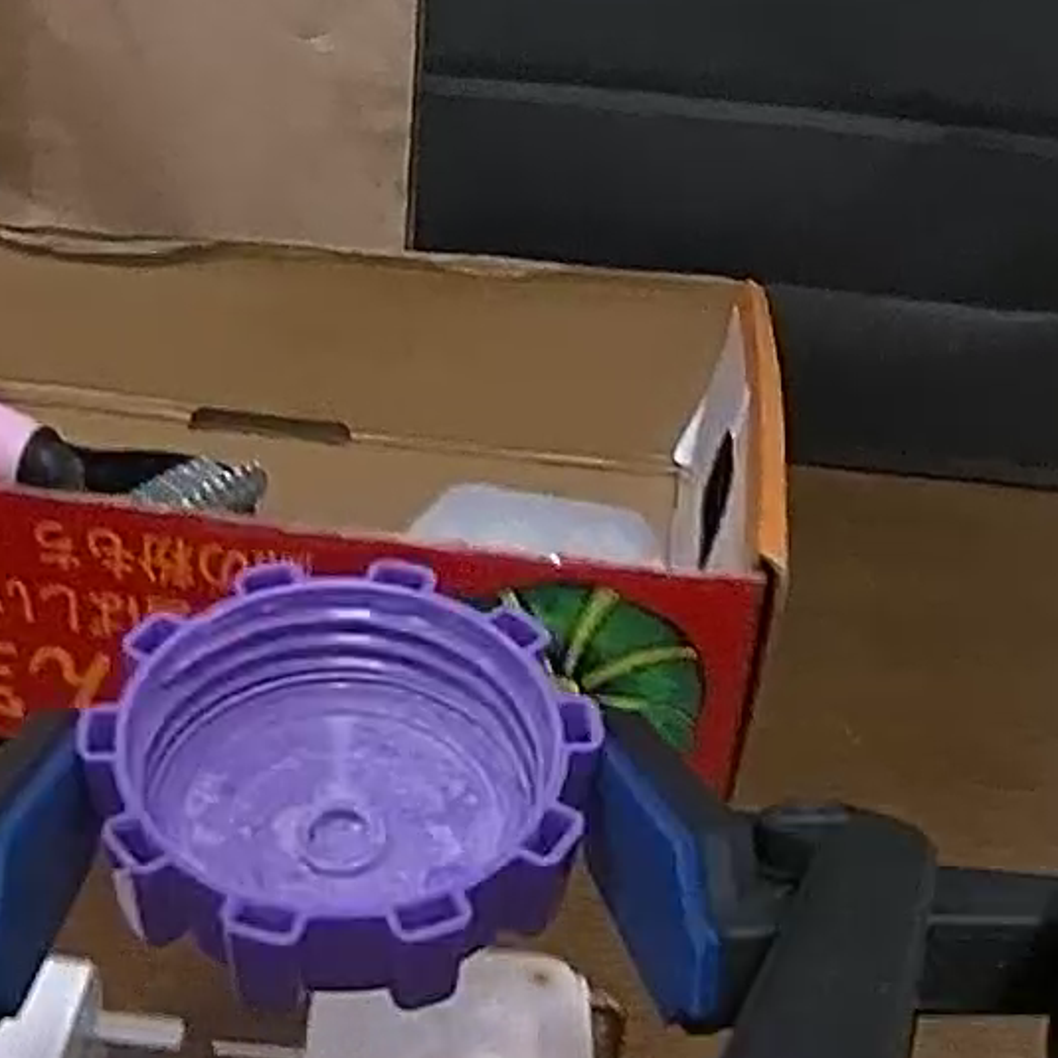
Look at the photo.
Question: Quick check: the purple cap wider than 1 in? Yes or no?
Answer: yes

